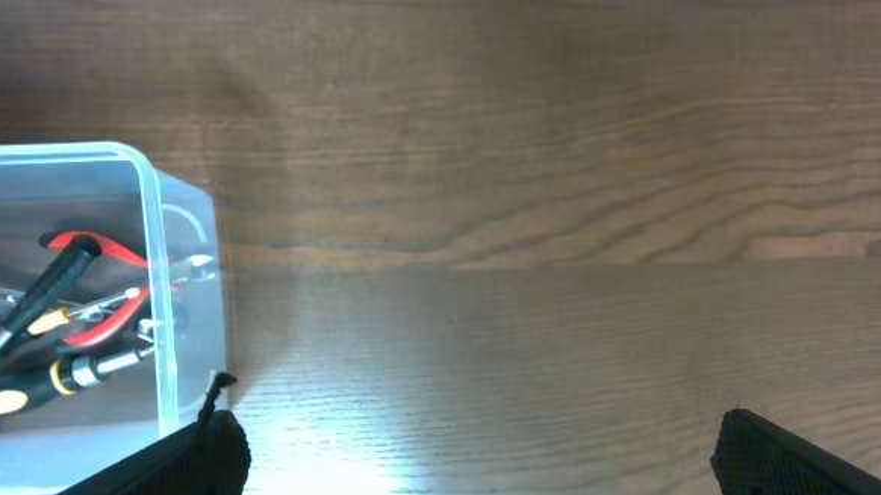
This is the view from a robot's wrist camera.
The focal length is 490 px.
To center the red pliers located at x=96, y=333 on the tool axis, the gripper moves 0.25 metres to the left and 0.10 metres down.
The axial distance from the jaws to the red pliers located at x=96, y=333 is 0.20 metres.
